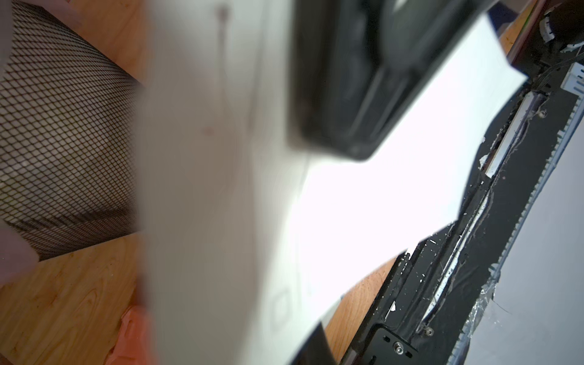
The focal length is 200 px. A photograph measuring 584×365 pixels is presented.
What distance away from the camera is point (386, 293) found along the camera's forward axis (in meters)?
0.302

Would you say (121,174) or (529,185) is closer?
(121,174)

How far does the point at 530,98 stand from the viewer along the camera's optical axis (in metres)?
0.319

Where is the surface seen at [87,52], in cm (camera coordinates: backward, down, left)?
(-16.9, -9.7, 17.3)

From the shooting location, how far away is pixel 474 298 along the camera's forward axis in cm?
29.4

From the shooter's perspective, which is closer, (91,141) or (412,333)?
(91,141)

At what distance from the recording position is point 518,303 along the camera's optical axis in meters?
0.291

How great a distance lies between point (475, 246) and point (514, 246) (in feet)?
0.180

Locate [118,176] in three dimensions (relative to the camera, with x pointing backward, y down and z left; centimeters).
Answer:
(-17.9, 0.0, 15.6)

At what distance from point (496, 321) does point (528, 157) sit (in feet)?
0.759

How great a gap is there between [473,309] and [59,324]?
2.060ft

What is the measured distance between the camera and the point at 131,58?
359 mm

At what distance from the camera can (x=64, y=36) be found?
0.150 m

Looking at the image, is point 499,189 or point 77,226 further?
point 499,189

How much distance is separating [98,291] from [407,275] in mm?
480

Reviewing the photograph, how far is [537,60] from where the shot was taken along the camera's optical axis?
12.64 inches

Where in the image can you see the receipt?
[363, 196]

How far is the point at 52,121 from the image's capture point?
0.128 metres
